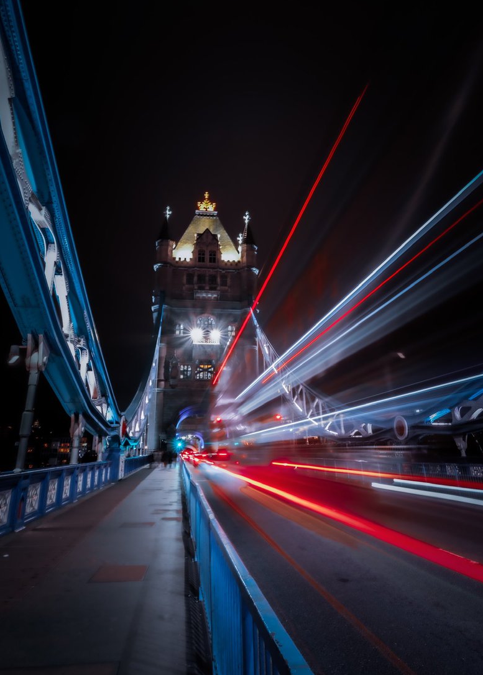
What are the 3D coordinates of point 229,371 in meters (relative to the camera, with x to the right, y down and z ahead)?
(-1.91, 5.16, 62.43)

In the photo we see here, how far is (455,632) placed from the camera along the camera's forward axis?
13.0 feet

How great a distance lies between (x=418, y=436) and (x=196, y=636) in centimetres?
2643

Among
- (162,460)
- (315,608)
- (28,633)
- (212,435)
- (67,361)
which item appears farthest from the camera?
(212,435)

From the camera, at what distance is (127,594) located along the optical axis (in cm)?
468

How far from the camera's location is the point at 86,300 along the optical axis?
12.3 metres

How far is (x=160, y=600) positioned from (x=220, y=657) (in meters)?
2.00

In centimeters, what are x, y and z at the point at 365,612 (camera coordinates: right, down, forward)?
(130, 290, 440)

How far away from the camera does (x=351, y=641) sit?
378cm

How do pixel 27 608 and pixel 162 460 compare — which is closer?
pixel 27 608

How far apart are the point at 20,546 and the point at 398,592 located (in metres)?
5.98

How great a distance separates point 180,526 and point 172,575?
11.8 feet

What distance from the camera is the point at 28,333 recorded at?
880cm

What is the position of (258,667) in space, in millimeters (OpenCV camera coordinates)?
(71, 1414, 1786)

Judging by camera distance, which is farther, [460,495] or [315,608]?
[460,495]

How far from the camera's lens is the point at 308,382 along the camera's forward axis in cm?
5713

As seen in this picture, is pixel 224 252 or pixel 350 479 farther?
pixel 224 252

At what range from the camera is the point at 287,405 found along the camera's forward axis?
58.6 m

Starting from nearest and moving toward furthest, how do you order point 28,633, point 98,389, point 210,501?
point 28,633, point 210,501, point 98,389

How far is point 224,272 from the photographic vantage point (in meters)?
64.3

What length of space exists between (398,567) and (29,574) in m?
5.08

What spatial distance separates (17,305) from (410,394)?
21.6 m

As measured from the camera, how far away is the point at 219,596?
3050 mm
